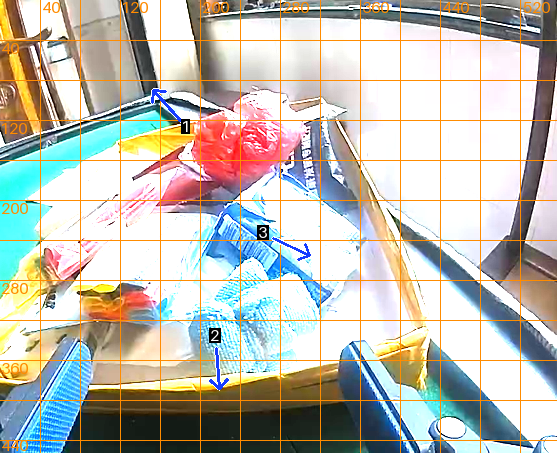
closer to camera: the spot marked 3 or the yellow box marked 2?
The yellow box marked 2
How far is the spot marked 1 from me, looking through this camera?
204.1 cm
